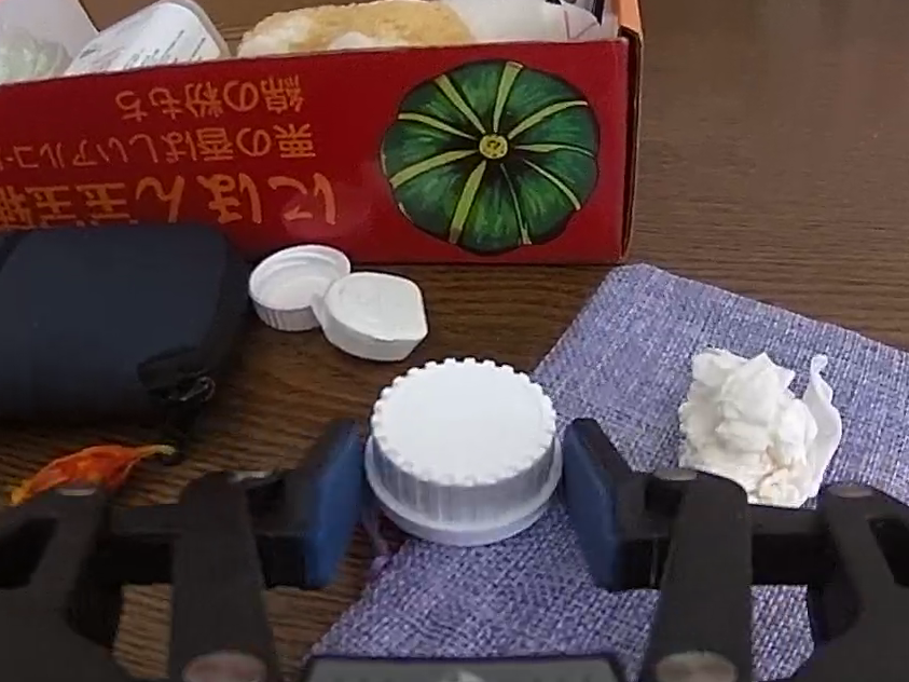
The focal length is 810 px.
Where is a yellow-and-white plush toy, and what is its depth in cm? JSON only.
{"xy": [501, 11], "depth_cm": 28.3}
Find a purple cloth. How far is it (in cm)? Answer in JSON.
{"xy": [525, 595], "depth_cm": 14.2}
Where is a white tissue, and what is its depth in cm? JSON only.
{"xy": [753, 435], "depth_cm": 15.3}
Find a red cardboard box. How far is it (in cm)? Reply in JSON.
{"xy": [490, 152], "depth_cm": 21.6}
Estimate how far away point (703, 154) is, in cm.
29.0
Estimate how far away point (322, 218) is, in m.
0.236
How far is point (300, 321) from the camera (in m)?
0.220
